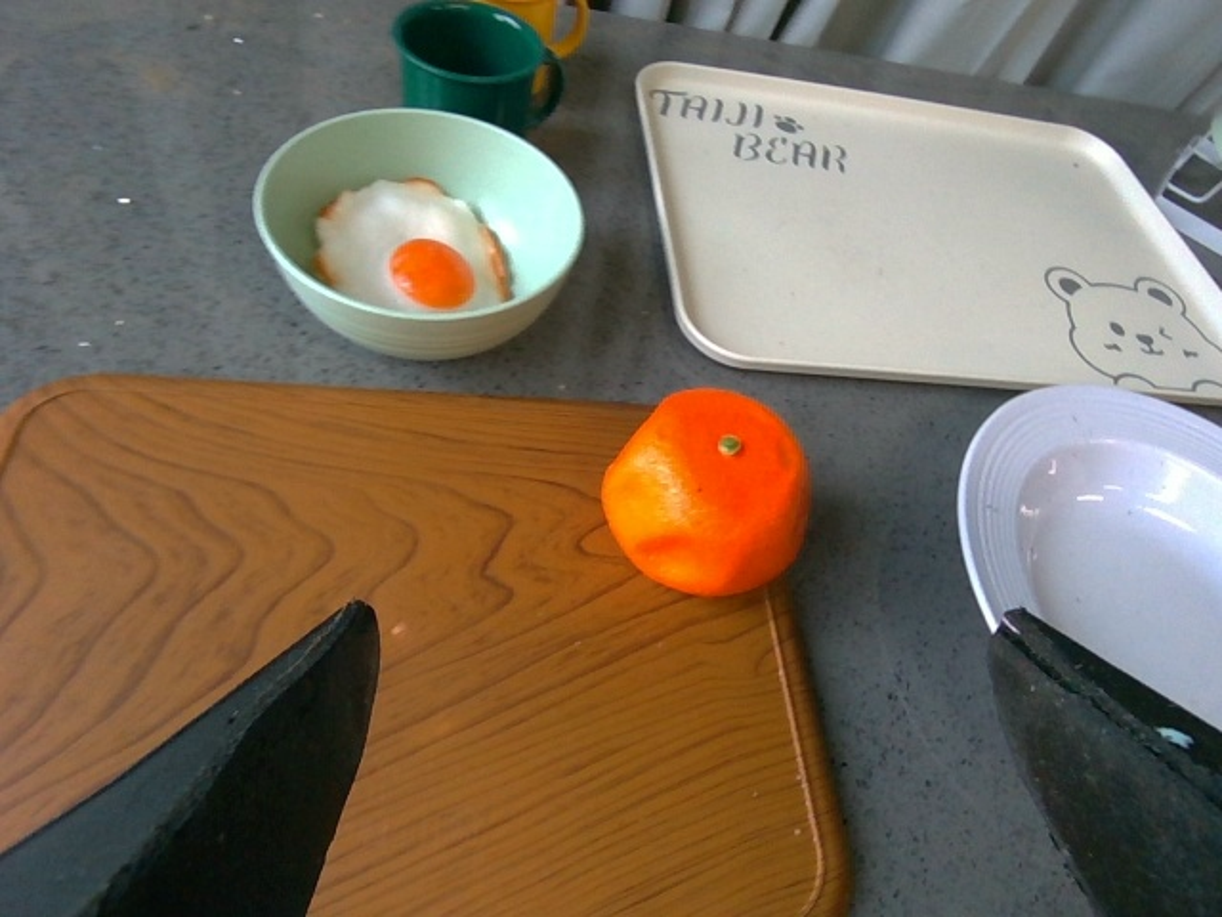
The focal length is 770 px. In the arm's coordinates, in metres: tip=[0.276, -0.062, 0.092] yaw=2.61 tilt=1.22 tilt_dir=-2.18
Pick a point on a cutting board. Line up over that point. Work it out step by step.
Cutting board: at (596, 744)
Going straight down, the gripper lands at: (509, 877)
Gap right in the picture ≈ 0.024 m
Gap up in the picture ≈ 0.040 m
Picture right, in the arm's axes = (cos(yaw), sin(yaw)) = (cos(2.61), sin(2.61)) = (-0.862, 0.507)
Picture up, in the arm's axes = (-sin(yaw), cos(yaw)) = (-0.507, -0.862)
Move = gap right * picture right + gap up * picture up = 0.024 * (-0.862, 0.507) + 0.040 * (-0.507, -0.862) = (-0.041, -0.022) m
Goal = tip + move = (0.276, -0.062) + (-0.041, -0.022) = (0.235, -0.084) m
Distance to move = sqrt((-0.041)^2 + (-0.022)^2) = 0.047 m
Lined up before the move (within 0.02 m)? 0.047 >= 0.02, so no
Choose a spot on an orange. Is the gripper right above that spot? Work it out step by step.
Orange: at (707, 491)
Going straight down, the gripper lands at: (509, 877)
Gap right in the picture ≈ 0.045 m
Gap up in the picture ≈ 0.102 m
Picture right, in the arm's axes = (cos(yaw), sin(yaw)) = (cos(2.61), sin(2.61)) = (-0.862, 0.507)
Picture up, in the arm's axes = (-sin(yaw), cos(yaw)) = (-0.507, -0.862)
Move = gap right * picture right + gap up * picture up = 0.045 * (-0.862, 0.507) + 0.102 * (-0.507, -0.862) = (-0.091, -0.065) m
Goal = tip + move = (0.276, -0.062) + (-0.091, -0.065) = (0.185, -0.127) m
Distance to move = sqrt((-0.091)^2 + (-0.065)^2) = 0.112 m
Lined up (within 0.02 m)? 0.112 >= 0.02, so no
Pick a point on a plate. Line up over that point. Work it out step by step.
Plate: at (846, 224)
Going straight down, the gripper lands at: (509, 877)
Gap right in the picture ≈ 0.166 m
Gap up in the picture ≈ 0.354 m
Picture right, in the arm's axes = (cos(yaw), sin(yaw)) = (cos(2.61), sin(2.61)) = (-0.862, 0.507)
Picture up, in the arm's axes = (-sin(yaw), cos(yaw)) = (-0.507, -0.862)
Move = gap right * picture right + gap up * picture up = 0.166 * (-0.862, 0.507) + 0.354 * (-0.507, -0.862) = (-0.323, -0.221) m
Goal = tip + move = (0.276, -0.062) + (-0.323, -0.221) = (-0.047, -0.283) m
Distance to move = sqrt((-0.323)^2 + (-0.221)^2) = 0.391 m
Lined up before the move (within 0.02 m)? 0.391 >= 0.02, so no
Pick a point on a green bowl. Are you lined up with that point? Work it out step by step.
Green bowl: at (485, 167)
Going straight down, the gripper lands at: (509, 877)
Gap right in the picture ≈ -0.045 m
Gap up in the picture ≈ 0.288 m
Picture right, in the arm's axes = (cos(yaw), sin(yaw)) = (cos(2.61), sin(2.61)) = (-0.862, 0.507)
Picture up, in the arm's axes = (-sin(yaw), cos(yaw)) = (-0.507, -0.862)
Move = gap right * picture right + gap up * picture up = -0.045 * (-0.862, 0.507) + 0.288 * (-0.507, -0.862) = (-0.107, -0.271) m
Goal = tip + move = (0.276, -0.062) + (-0.107, -0.271) = (0.169, -0.333) m
Distance to move = sqrt((-0.107)^2 + (-0.271)^2) = 0.291 m
Lined up (within 0.02 m)? 0.291 >= 0.02, so no
